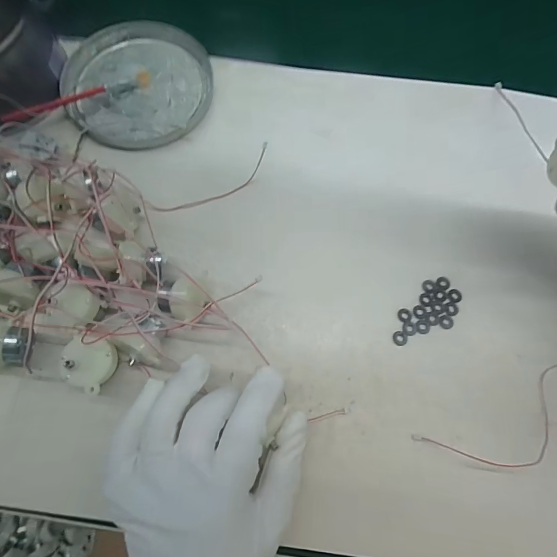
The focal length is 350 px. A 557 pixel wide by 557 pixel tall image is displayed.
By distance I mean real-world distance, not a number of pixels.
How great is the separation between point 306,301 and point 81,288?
0.157m

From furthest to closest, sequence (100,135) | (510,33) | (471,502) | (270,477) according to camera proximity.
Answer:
1. (510,33)
2. (100,135)
3. (471,502)
4. (270,477)

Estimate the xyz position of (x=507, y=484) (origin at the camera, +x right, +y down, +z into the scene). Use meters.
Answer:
(0.151, 0.136, 0.232)

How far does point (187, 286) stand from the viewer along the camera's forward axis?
0.237 m

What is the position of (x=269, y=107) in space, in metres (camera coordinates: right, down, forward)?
(-0.008, -0.156, 0.320)

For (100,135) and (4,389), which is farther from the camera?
(100,135)

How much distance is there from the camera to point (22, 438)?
242 mm

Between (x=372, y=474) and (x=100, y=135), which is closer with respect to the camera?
(x=372, y=474)

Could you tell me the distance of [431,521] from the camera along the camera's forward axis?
220 mm

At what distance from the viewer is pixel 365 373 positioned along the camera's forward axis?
253 millimetres

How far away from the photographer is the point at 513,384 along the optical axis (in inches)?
9.90

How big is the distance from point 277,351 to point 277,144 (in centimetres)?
17.9

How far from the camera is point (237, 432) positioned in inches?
7.90

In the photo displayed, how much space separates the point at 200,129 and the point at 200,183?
0.186ft

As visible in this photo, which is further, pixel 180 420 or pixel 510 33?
pixel 510 33

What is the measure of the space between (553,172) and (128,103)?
1.102 feet

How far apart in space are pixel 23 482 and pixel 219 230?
221 millimetres

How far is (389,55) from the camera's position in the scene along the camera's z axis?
898 millimetres

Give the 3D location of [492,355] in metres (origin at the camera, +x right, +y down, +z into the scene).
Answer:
(0.157, 0.057, 0.258)

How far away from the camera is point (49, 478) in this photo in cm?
24.5

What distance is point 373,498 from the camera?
22.6 centimetres

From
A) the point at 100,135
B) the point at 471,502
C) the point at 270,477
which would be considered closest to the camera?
the point at 270,477

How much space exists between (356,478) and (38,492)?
0.711ft
